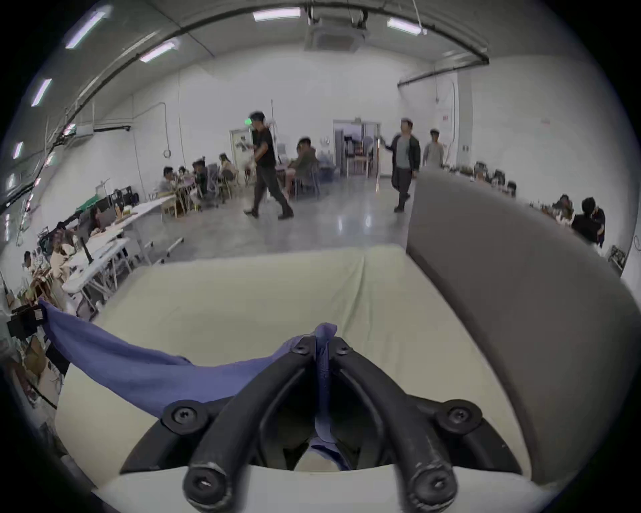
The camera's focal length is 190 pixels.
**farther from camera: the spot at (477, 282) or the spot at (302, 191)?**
The spot at (302, 191)

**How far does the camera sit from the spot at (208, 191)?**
3.73 metres

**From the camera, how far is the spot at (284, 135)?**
5.41 metres

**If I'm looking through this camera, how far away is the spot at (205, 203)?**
3.91 metres

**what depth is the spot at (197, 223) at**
3.17 metres

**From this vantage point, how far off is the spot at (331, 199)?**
3.98 metres

